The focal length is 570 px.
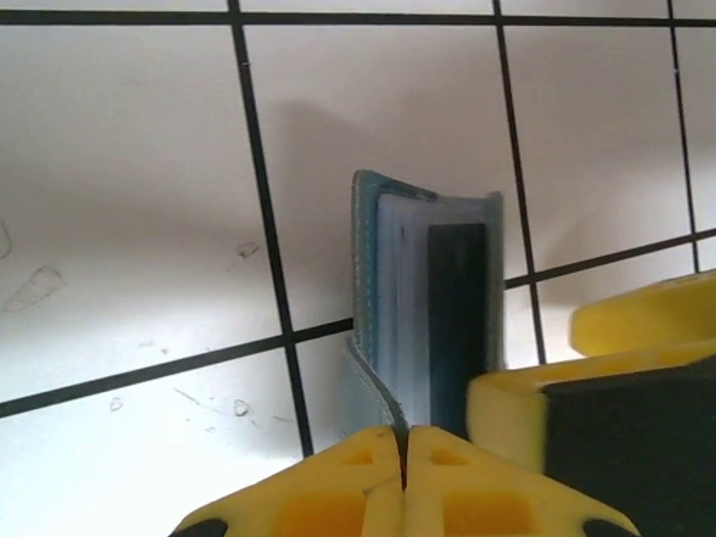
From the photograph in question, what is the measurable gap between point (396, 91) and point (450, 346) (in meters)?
0.095

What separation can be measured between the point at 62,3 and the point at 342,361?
0.430ft

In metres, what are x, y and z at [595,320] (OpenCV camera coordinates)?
(0.084, 0.019, 0.197)

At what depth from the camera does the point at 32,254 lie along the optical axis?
154 mm

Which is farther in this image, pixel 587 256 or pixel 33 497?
pixel 587 256

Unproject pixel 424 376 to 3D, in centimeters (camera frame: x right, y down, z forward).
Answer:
(1.7, 2.7, 14.2)

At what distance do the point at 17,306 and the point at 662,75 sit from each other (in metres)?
0.264

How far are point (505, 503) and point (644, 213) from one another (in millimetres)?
214

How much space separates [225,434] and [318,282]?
0.179ft

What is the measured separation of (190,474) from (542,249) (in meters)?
0.149

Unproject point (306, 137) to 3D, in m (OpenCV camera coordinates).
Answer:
(-0.016, -0.042, 0.182)

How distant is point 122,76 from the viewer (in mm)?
160

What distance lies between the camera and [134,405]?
0.166 meters

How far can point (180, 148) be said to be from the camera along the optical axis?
0.549 ft

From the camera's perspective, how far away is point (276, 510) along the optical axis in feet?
0.229

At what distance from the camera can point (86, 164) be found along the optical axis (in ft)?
0.519

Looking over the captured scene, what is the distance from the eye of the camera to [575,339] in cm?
20.5

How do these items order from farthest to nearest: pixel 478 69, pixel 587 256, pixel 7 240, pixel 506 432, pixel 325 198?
pixel 587 256 → pixel 478 69 → pixel 325 198 → pixel 7 240 → pixel 506 432

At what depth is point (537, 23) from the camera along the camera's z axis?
217mm

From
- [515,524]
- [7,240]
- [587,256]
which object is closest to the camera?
[515,524]

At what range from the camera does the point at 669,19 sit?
247 millimetres

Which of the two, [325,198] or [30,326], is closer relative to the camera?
[30,326]

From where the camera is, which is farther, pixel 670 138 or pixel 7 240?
pixel 670 138
